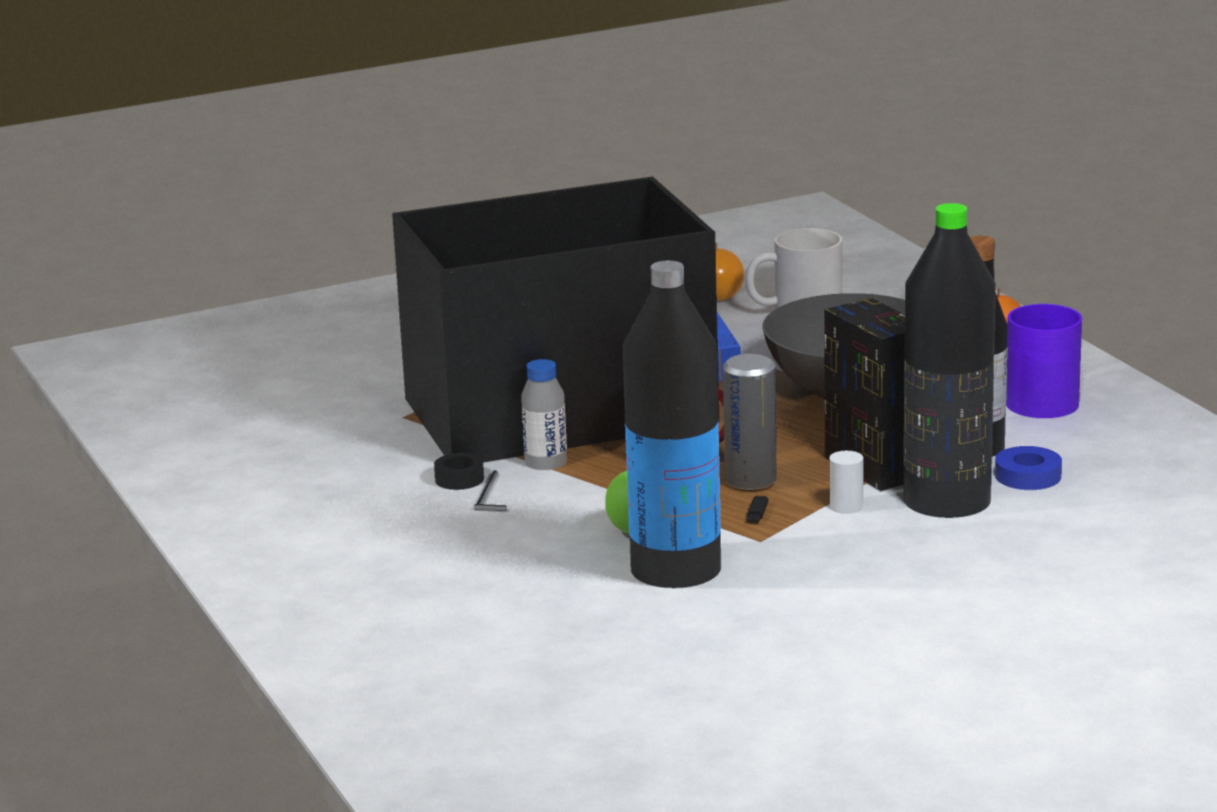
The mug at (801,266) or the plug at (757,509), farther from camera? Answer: mug
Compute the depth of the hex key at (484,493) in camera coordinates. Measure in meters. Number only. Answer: 2.80
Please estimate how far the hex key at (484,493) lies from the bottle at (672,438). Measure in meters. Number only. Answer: 0.32
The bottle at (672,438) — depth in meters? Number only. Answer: 2.54
